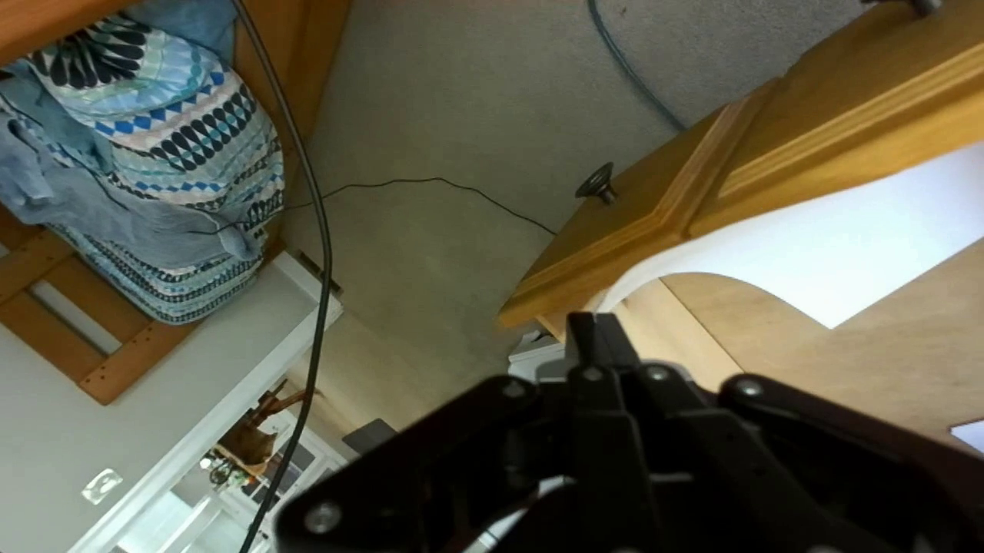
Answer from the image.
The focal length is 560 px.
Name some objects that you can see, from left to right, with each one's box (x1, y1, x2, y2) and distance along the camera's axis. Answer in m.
1. wooden bed frame: [0, 0, 350, 406]; 1.129 m
2. patterned blue blanket: [0, 15, 284, 323]; 1.258 m
3. blue denim clothing: [0, 111, 260, 269]; 1.171 m
4. white light switch: [81, 469, 122, 505]; 2.245 m

